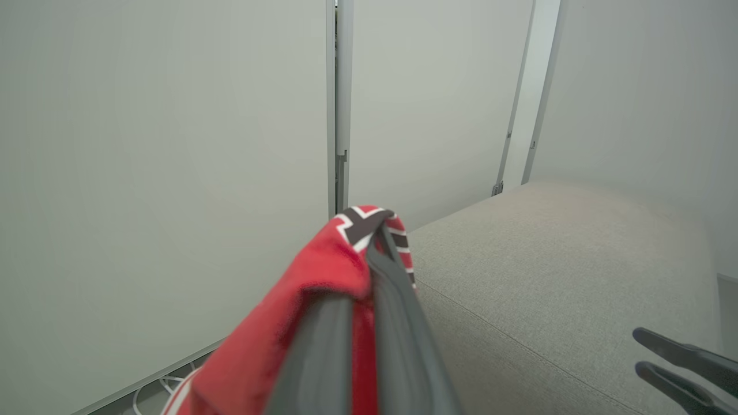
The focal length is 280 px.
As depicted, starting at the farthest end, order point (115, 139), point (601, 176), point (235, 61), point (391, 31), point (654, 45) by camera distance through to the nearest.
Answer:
point (601, 176), point (654, 45), point (391, 31), point (235, 61), point (115, 139)

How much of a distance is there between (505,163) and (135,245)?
156.5 cm

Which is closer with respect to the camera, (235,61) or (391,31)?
(235,61)

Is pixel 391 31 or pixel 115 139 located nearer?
pixel 115 139

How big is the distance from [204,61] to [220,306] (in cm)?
53.4

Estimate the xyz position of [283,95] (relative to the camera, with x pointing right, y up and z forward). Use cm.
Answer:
(-19.2, 23.2, 62.3)

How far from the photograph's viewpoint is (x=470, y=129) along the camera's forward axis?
47.00 inches

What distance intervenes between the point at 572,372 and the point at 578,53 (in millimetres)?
1248

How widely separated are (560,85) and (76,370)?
1732 mm

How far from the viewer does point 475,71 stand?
42.63 inches

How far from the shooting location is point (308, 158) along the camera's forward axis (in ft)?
2.346

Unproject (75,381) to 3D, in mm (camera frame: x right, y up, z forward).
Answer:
(-557, -345, 490)

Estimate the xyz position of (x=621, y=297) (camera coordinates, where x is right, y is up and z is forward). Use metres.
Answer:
(0.407, -0.158, 0.443)

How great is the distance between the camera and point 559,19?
3.677ft

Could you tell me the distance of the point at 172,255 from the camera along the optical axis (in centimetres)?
55.7

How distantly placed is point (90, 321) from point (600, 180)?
1648 mm

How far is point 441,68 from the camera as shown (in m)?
0.951

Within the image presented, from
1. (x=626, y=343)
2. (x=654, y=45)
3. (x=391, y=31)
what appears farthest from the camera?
(x=654, y=45)

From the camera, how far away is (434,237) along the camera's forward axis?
25.22 inches

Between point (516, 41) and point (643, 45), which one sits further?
point (516, 41)

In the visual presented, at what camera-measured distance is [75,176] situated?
0.423 metres

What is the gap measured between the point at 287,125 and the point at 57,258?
471mm

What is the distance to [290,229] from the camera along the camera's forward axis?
738 mm
